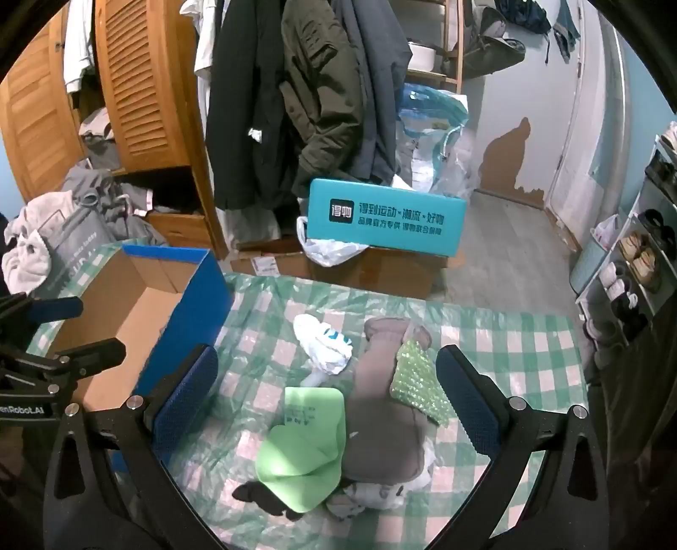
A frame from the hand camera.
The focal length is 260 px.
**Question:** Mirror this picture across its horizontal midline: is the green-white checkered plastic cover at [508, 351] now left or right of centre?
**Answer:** right

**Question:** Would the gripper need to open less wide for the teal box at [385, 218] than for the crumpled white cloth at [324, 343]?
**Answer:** no

